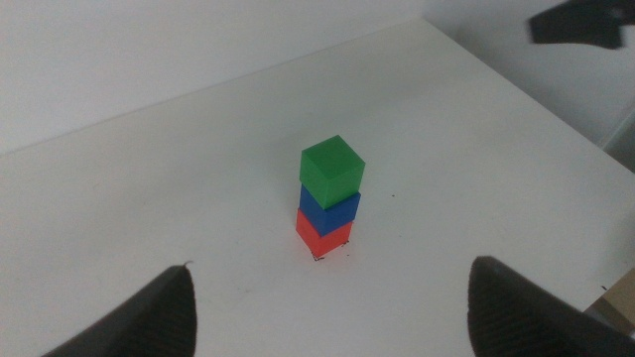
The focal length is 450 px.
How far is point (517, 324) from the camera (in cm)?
9.4
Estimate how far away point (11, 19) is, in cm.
52.9
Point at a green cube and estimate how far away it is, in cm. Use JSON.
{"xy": [331, 165], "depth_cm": 46.3}
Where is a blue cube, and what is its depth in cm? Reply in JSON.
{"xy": [329, 218], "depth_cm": 50.6}
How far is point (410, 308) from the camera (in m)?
0.538
